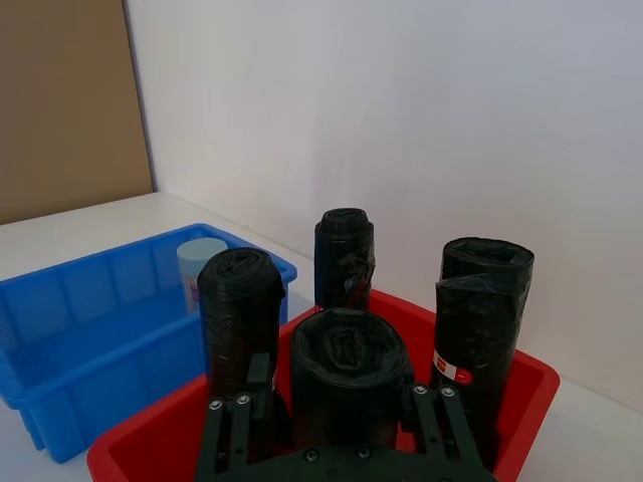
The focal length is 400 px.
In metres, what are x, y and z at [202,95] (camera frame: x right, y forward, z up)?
(-0.185, 0.617, 0.229)

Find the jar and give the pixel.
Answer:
(201, 263)

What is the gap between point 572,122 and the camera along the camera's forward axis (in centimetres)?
29.6

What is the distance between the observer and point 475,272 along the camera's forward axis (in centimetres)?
20.5

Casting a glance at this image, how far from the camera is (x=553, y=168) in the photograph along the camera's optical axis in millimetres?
314

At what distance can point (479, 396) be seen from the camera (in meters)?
0.231

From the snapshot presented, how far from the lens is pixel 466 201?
1.229ft

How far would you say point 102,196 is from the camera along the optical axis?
0.749 m

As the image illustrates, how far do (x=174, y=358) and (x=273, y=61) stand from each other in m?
0.369

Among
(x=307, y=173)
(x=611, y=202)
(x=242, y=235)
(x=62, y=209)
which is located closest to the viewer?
(x=611, y=202)

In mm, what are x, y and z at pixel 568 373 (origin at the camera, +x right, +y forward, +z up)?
(225, 356, -120)

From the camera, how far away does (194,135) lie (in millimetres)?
669

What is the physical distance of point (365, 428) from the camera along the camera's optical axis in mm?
136

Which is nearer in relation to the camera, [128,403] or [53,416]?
[53,416]

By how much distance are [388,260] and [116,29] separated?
626 millimetres

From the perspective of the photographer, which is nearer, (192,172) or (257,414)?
(257,414)

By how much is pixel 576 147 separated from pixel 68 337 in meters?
0.482

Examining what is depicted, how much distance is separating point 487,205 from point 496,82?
105 mm
